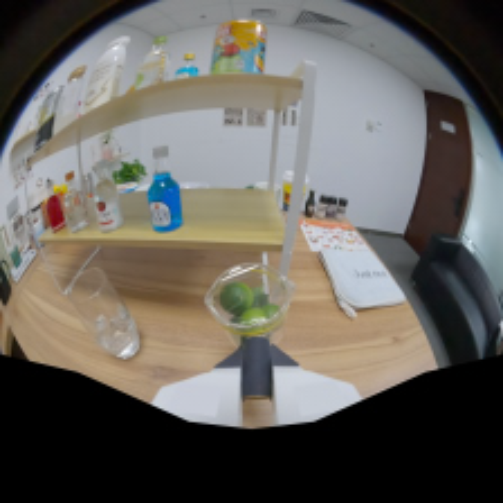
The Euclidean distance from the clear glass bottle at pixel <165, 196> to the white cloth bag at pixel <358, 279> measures 388 mm.
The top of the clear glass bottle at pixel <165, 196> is 252 mm above the table.
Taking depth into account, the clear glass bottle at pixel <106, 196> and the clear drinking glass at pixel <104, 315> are 144 mm apart.
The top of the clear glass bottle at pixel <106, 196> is 247 mm above the table.
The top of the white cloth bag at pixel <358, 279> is 22 mm above the table.
